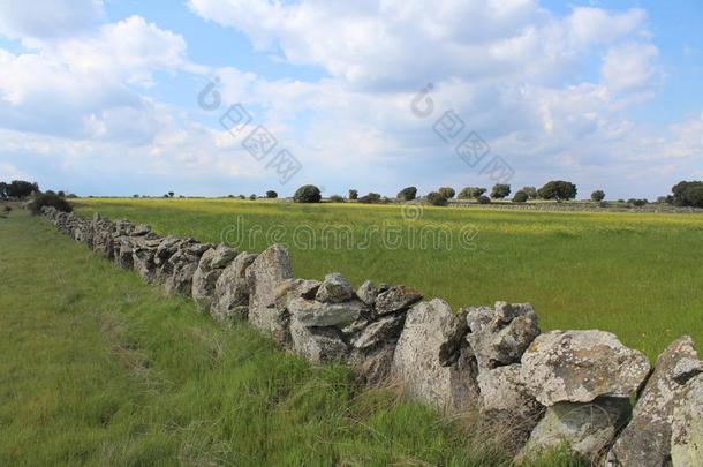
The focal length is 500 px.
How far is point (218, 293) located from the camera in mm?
9500

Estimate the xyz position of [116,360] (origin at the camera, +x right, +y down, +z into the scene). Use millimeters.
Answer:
(-3541, 1914, 7508)

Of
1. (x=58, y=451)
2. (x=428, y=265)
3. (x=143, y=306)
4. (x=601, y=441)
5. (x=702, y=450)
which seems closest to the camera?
(x=702, y=450)

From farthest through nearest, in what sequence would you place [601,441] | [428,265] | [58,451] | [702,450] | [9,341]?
[428,265] > [9,341] > [58,451] > [601,441] > [702,450]

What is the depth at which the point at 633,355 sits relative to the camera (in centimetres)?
389

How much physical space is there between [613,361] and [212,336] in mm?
5784

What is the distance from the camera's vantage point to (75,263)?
58.4 ft

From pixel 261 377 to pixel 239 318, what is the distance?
8.99ft

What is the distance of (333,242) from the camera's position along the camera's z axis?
23531 millimetres

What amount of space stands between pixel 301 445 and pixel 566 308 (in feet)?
29.0

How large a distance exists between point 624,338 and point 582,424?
5629mm

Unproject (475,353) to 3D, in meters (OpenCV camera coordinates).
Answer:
(1.26, 1.22, 5.06)

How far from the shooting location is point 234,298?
346 inches

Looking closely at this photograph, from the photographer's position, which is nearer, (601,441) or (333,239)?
(601,441)

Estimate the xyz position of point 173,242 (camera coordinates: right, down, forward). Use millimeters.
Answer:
(-4770, 247, 13320)

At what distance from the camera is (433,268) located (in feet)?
57.0

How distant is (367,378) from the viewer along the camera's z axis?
5926 millimetres

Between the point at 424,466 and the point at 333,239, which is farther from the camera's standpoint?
the point at 333,239

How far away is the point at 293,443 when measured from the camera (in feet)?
15.9

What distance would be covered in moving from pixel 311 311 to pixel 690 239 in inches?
1142

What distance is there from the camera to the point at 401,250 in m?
21.5

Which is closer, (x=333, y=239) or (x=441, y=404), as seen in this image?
(x=441, y=404)

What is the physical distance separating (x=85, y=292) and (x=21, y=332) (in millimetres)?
3743
